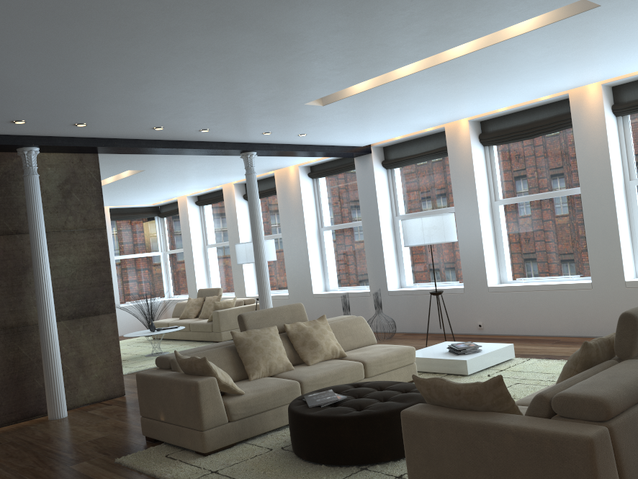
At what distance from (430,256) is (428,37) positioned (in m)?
5.40

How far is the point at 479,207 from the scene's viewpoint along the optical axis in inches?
351

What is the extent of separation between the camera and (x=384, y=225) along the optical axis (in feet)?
33.8

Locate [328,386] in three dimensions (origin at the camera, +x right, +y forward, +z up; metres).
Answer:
(0.08, 5.61, -1.29)

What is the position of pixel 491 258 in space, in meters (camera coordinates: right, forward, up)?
(2.42, 9.00, -0.27)

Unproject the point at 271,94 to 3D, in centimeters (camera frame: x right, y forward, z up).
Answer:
(-46, 617, 140)

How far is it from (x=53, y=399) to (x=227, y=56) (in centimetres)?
416

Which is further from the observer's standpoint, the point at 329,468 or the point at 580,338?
the point at 580,338

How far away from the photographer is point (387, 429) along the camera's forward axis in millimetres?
4171

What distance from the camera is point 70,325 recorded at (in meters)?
7.18

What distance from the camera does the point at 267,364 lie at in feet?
18.6

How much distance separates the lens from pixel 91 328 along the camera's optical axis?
7.34m

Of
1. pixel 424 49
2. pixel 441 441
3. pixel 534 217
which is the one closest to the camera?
pixel 441 441

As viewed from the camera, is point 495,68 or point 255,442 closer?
point 255,442

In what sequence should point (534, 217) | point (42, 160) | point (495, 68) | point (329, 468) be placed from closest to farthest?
point (329, 468) < point (495, 68) < point (42, 160) < point (534, 217)

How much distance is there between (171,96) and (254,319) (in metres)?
2.20

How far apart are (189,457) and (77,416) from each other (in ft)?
8.21

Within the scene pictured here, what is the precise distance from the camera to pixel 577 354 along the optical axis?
3450 mm

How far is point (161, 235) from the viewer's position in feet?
52.4

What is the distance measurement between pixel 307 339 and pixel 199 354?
110cm

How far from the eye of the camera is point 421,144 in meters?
9.88

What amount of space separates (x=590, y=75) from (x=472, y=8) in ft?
10.4
